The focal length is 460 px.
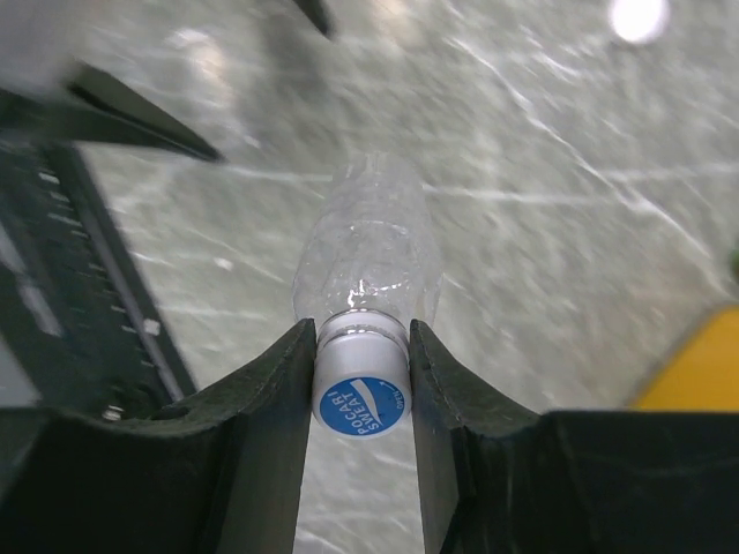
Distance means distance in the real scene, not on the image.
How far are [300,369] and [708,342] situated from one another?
1.360 feet

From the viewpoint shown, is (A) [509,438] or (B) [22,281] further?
(B) [22,281]

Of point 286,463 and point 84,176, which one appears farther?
point 84,176

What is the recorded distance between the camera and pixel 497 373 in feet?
1.414

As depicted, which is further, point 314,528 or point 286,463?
point 314,528

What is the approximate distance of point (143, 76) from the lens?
346 mm

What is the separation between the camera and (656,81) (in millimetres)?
352

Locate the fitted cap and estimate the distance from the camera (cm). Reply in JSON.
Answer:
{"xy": [361, 392], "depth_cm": 12.3}

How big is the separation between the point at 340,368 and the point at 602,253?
0.344 metres

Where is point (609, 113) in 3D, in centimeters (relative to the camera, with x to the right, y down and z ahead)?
(18.4, -12.8, 35.9)

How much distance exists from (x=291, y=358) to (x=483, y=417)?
51 mm

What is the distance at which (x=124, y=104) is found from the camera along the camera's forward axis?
7.68 inches

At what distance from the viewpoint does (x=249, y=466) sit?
0.074m

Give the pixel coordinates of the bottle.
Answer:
(370, 247)

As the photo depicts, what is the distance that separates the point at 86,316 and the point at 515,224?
1.275 feet

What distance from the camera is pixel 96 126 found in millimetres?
182

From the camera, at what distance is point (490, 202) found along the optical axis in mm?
380

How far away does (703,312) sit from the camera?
41.4 cm

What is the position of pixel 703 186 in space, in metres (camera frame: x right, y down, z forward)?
(0.274, -0.074, 0.378)
